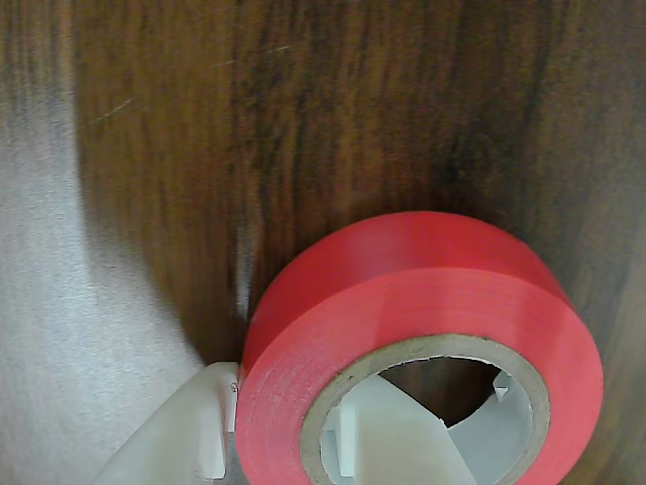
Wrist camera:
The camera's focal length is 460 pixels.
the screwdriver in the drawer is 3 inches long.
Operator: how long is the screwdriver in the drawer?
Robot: 3 inches
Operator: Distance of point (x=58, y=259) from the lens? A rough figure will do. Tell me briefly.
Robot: The z-distance from the camera to point (x=58, y=259) is 112 millimetres.
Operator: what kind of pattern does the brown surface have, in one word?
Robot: woodgrain
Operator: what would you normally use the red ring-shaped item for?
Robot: it's normally used for sticking, wrapping or sealing things.
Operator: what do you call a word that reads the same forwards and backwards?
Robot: a palindrome
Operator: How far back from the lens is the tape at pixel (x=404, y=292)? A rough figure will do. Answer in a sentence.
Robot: Along the camera's viewing axis, the tape at pixel (x=404, y=292) is 90 millimetres out.
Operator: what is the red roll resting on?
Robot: a brown wooden-looking surface
